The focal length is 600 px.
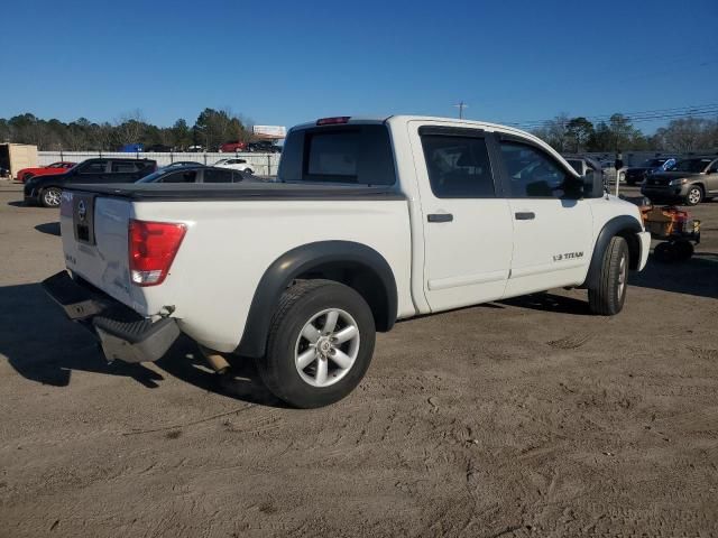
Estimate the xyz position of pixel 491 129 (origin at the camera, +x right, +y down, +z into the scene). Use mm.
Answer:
(1090, -1146, 4902)

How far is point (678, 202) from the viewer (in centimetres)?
2136

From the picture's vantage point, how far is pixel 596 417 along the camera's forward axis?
374 cm

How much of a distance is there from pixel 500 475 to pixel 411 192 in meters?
1.97

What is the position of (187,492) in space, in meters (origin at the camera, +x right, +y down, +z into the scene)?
(-0.83, 1.08, 2.89)

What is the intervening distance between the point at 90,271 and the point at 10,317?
2.71 meters

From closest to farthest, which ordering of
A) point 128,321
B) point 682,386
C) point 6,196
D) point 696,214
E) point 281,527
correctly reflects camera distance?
point 281,527, point 128,321, point 682,386, point 696,214, point 6,196

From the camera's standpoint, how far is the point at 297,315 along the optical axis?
11.6 ft

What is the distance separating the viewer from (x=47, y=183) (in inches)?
719

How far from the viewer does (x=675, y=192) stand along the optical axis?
21.1 meters

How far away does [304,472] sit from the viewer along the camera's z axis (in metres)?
3.09

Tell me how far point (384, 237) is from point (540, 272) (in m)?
1.81

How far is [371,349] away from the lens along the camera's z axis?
397 centimetres

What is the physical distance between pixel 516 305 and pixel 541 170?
1805mm

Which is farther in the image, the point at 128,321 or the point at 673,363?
the point at 673,363

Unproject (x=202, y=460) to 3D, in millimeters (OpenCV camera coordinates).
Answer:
(-840, 1026, 3207)

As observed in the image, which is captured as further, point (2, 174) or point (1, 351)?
point (2, 174)

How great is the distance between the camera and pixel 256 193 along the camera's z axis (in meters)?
3.46

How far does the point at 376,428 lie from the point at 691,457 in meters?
1.73

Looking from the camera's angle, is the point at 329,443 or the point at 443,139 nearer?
the point at 329,443

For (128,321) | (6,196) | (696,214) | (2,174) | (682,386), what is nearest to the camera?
(128,321)

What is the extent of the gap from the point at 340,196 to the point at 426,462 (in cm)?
167

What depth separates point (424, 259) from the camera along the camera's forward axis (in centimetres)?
420
